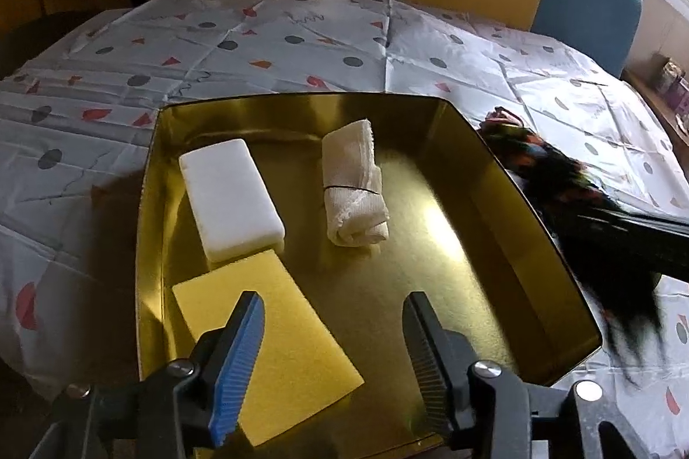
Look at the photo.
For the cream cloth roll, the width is 45 mm.
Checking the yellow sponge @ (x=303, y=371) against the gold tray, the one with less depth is the yellow sponge.
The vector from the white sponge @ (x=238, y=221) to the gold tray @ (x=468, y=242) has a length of 188 mm.
